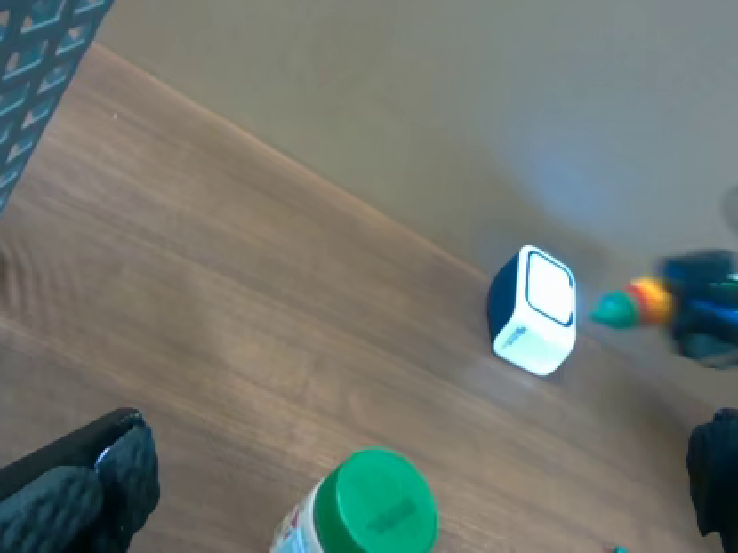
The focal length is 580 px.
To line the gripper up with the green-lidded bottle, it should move 22 millimeters left and 113 millimeters down.
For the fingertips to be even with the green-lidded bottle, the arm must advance 75 millimeters.
